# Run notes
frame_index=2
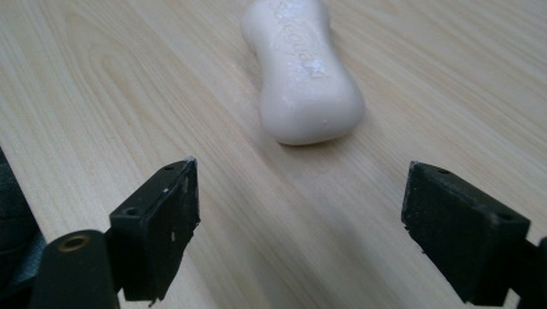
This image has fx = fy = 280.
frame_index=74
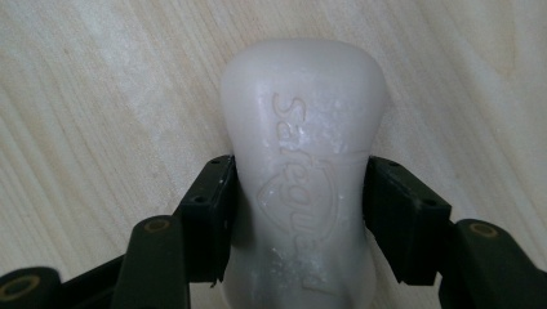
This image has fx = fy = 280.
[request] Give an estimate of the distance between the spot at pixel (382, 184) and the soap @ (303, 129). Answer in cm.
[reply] 2.8 cm.
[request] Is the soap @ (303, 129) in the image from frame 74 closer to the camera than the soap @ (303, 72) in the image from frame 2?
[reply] Yes.
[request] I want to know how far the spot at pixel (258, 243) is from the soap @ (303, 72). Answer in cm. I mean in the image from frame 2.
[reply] 8.2 cm.
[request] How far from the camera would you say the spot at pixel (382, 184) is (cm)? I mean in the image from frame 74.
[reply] 7.9 cm.
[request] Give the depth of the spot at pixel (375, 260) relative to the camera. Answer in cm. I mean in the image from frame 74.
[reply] 10.1 cm.
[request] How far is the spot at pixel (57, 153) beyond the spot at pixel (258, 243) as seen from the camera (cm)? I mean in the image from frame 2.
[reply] 2.1 cm.
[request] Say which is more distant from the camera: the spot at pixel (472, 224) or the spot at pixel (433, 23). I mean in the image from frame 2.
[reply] The spot at pixel (433, 23).
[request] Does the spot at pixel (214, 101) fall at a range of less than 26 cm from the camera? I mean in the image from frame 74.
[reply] Yes.
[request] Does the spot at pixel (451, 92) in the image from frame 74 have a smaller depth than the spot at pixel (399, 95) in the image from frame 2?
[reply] Yes.
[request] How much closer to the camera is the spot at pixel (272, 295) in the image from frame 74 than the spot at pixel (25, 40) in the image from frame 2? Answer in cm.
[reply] 11.0 cm.
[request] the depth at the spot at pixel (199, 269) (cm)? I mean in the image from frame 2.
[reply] 12.5 cm.
